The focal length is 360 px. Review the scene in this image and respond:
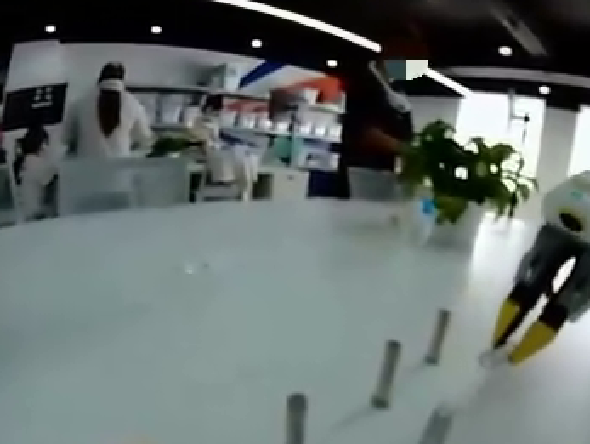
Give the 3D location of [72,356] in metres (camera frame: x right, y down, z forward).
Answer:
(-0.230, 0.115, 0.292)

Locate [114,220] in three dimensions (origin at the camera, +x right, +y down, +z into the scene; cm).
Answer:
(-49.2, -2.5, 89.7)

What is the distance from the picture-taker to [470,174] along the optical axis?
838 mm

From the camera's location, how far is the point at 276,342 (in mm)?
356

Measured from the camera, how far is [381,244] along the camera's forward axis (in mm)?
816

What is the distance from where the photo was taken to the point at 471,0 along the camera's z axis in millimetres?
3114

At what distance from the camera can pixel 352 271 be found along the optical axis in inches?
23.92

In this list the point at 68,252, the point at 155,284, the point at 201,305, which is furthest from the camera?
the point at 68,252

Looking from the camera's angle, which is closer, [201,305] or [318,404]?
[318,404]

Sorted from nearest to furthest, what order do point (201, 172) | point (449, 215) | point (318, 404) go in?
point (318, 404) → point (449, 215) → point (201, 172)

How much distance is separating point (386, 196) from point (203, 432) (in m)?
1.478

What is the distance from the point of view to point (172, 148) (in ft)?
10.710

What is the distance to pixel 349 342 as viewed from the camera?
0.363 m

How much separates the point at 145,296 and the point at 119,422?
238 millimetres

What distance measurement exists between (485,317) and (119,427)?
1.531ft

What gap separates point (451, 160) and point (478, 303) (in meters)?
0.490

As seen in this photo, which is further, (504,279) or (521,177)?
(521,177)

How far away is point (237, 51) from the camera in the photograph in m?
4.973

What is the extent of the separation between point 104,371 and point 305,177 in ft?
10.898

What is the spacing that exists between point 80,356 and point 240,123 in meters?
5.015

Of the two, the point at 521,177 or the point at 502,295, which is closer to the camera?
the point at 502,295

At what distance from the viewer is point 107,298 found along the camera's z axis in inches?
16.94

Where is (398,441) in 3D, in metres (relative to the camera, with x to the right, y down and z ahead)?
(0.070, 0.157, 0.217)
